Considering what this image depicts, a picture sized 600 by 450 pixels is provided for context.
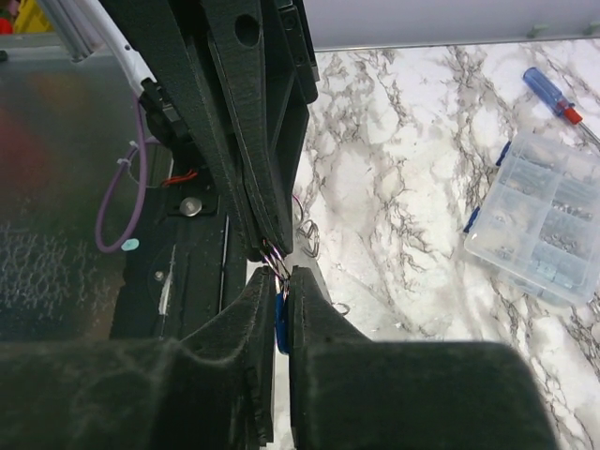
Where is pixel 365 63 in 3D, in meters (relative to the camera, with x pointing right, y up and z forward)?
(0.107, 0.282, 0.626)

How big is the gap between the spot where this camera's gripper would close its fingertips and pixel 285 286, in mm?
17

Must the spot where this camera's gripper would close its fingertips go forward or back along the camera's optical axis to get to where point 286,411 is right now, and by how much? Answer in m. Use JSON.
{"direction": "forward", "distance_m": 0.228}

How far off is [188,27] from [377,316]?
1.193 feet

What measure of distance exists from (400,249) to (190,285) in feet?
0.860

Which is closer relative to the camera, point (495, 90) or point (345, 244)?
point (345, 244)

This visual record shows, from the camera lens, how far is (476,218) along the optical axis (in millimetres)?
425

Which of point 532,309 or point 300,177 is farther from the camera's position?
point 300,177

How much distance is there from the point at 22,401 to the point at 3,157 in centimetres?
70.4

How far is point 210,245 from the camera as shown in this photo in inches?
18.62

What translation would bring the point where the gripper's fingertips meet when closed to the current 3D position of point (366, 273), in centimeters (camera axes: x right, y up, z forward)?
(8.2, -3.6, 29.6)

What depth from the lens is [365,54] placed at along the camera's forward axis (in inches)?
25.08

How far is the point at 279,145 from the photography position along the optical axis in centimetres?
16.6

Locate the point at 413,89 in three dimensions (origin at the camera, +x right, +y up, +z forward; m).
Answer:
(0.179, 0.223, 0.590)

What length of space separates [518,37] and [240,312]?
79.4cm

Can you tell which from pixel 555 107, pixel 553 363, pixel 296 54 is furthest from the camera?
pixel 555 107

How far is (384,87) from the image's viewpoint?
1.955 ft

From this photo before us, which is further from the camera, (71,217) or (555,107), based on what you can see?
(555,107)

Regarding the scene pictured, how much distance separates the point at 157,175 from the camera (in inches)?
20.83

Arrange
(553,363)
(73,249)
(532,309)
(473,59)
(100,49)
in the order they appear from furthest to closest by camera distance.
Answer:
(100,49) → (473,59) → (73,249) → (532,309) → (553,363)

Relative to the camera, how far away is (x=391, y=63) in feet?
2.047

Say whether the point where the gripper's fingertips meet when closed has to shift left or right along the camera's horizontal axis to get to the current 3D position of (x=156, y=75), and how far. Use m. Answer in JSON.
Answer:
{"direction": "left", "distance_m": 0.044}

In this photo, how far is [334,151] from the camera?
53.7 centimetres

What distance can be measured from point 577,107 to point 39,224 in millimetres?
805

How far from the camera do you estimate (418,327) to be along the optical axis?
411 millimetres

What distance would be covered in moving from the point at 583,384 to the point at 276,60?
439mm

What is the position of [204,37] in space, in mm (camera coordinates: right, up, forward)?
(-34, 65, 125)
